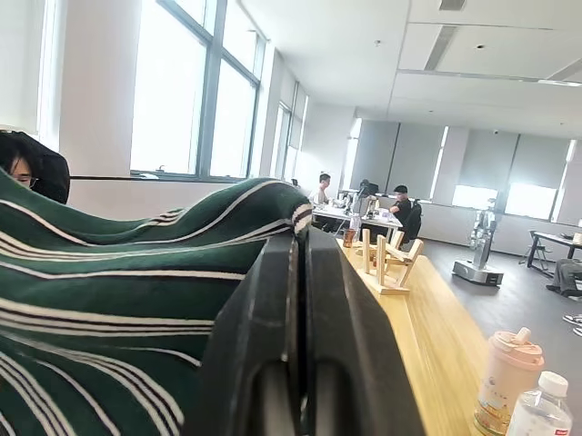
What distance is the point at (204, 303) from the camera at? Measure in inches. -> 3.9 in
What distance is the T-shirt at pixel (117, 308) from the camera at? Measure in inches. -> 4.2 in
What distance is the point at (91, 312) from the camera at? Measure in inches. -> 4.3 in
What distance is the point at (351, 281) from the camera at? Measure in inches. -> 2.7 in
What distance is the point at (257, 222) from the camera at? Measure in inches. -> 4.3 in
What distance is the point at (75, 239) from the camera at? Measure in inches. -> 5.7 in
